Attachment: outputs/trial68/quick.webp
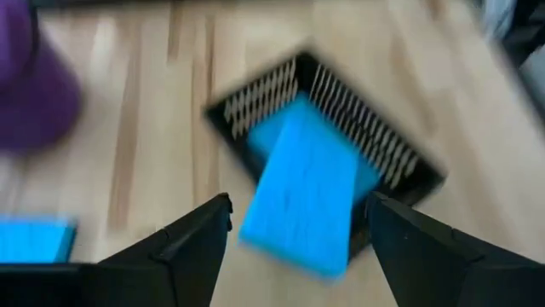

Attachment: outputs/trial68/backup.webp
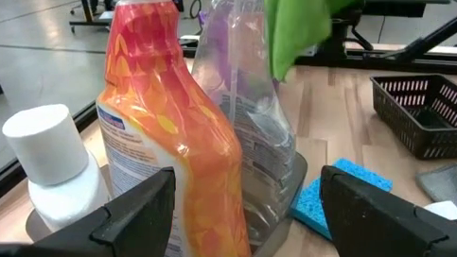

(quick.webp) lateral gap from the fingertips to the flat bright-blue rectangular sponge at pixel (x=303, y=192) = 0.3 inches to the right
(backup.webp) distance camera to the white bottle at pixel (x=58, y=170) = 5.3 inches
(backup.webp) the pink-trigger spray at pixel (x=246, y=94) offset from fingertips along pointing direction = 4.7 inches
